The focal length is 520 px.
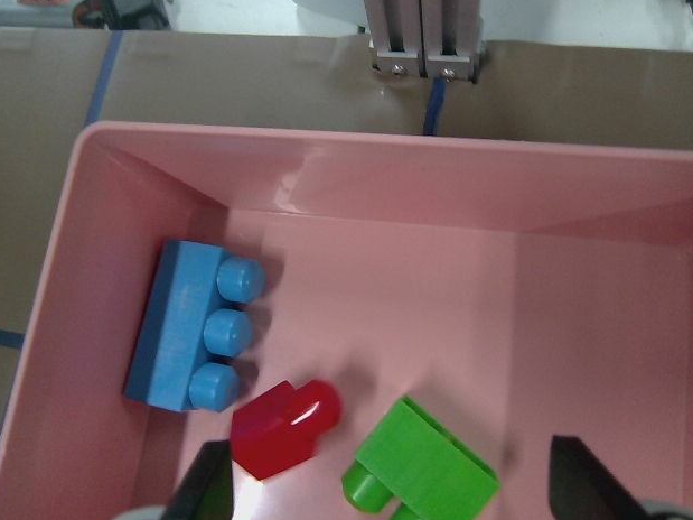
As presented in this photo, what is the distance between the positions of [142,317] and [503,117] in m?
0.251

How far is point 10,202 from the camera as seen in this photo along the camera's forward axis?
0.381m

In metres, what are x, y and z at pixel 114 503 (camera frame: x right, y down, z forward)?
(-0.133, 0.140, 0.299)

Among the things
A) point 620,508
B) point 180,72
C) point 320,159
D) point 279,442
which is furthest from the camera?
point 180,72

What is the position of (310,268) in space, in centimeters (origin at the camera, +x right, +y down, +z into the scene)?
(-2.2, 0.5, 32.4)

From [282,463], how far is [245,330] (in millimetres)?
77

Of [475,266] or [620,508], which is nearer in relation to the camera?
[620,508]

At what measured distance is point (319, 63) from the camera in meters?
0.354

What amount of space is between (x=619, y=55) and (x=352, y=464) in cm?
28.7

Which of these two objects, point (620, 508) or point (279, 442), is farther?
point (279, 442)

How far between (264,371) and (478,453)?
13.2 centimetres

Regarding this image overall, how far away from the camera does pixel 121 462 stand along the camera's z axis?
0.303 metres

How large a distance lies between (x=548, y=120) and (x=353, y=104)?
122 mm

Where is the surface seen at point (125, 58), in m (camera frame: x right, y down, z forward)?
(-0.163, -0.149, 0.386)

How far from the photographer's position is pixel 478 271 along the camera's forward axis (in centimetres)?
30.3

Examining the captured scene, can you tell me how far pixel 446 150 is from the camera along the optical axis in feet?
0.706

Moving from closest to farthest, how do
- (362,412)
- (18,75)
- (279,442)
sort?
(279,442) → (362,412) → (18,75)

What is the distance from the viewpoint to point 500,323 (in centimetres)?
29.5

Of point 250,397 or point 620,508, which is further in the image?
point 250,397

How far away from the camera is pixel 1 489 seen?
0.741 ft

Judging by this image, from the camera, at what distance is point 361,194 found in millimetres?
281

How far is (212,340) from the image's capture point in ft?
0.975

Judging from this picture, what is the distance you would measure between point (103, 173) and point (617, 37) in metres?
0.366
